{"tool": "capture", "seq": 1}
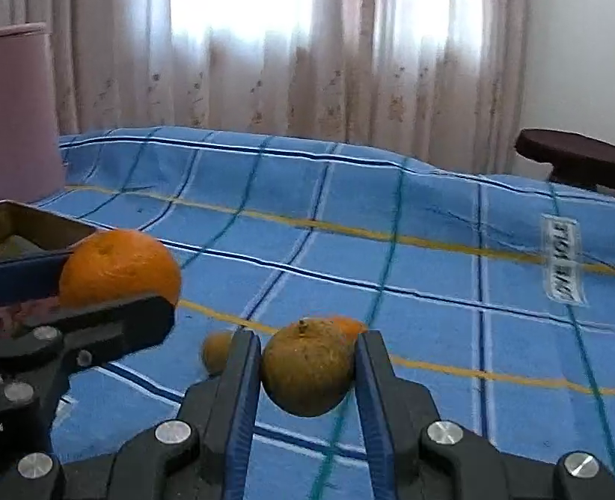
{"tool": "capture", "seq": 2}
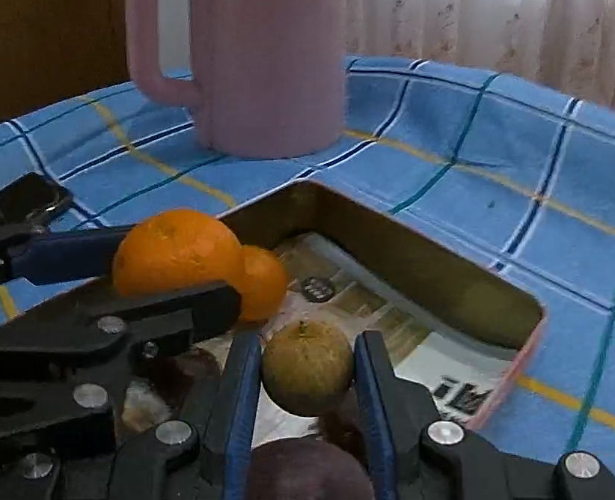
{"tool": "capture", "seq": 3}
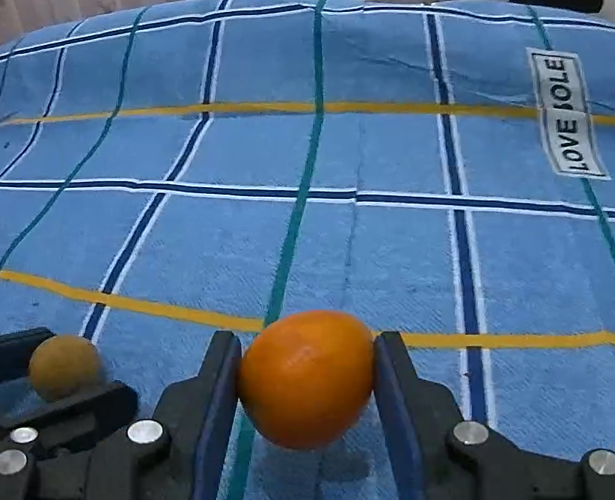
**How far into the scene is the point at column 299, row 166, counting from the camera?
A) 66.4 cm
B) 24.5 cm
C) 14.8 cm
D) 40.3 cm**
B

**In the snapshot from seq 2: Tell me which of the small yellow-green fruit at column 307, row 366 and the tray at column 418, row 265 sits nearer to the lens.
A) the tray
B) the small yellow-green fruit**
B

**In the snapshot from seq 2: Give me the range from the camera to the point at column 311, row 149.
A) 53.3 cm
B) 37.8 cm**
B

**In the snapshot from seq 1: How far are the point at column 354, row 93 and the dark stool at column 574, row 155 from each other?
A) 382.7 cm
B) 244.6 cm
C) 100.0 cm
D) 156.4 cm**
C

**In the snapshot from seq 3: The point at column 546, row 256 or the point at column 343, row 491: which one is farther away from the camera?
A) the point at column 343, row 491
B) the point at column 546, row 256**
B

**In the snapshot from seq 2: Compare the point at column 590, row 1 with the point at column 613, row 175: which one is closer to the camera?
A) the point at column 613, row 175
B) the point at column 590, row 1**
A

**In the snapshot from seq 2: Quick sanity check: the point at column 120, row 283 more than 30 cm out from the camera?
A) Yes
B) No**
B

